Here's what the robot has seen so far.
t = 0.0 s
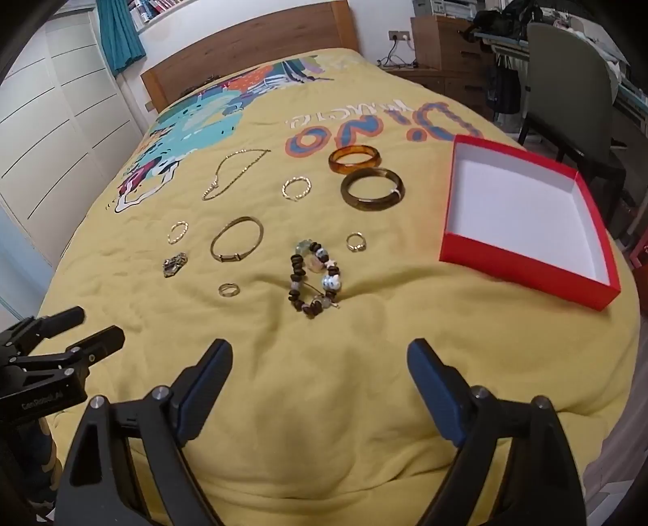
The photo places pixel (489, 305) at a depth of 17 centimetres.
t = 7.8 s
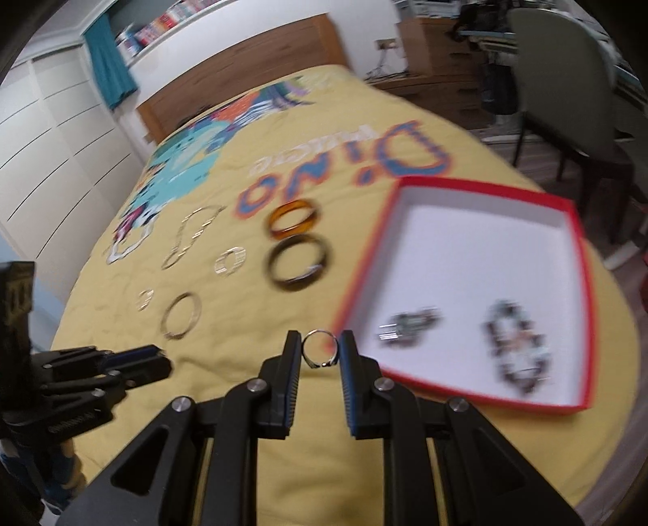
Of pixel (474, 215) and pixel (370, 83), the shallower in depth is pixel (474, 215).
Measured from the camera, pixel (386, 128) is 44 centimetres away.
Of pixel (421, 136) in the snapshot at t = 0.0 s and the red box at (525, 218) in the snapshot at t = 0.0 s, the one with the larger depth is pixel (421, 136) in the snapshot at t = 0.0 s.
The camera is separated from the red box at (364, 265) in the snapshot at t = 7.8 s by 20 centimetres.
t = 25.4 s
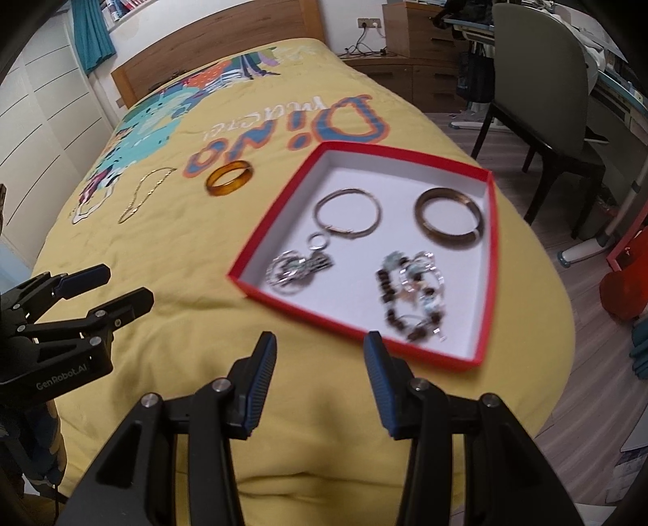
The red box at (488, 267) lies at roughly 17 centimetres from the camera.
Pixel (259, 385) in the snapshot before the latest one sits 8 centimetres from the camera.
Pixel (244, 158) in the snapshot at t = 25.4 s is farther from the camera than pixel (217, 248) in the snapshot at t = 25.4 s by 9 centimetres.
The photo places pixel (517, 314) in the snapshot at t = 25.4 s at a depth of 17 centimetres.
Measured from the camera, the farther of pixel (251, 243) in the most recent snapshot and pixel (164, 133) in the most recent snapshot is pixel (164, 133) in the most recent snapshot.
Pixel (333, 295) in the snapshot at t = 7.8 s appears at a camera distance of 23 centimetres.
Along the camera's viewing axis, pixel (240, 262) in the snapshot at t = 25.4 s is 21 centimetres out.
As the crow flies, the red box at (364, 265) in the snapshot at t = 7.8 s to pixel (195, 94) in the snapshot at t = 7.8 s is 191 centimetres.
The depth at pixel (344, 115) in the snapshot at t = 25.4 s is 39 centimetres.
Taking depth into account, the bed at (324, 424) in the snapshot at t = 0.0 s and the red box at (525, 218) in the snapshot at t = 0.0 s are 29 centimetres apart.
